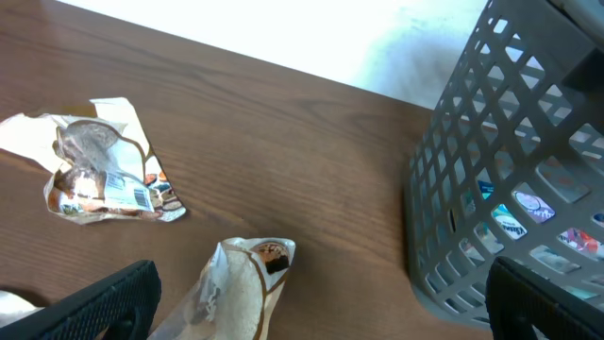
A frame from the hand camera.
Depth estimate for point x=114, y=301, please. Somewhere near 7.6 centimeters.
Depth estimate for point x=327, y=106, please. Somewhere near 53.0 centimeters.
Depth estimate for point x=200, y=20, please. Somewhere near 55.4 centimeters.
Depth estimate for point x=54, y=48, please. Somewhere near 47.2 centimeters.
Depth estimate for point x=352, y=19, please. Somewhere near 51.5 centimeters.
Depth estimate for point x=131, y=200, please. Somewhere near 30.6 centimeters.
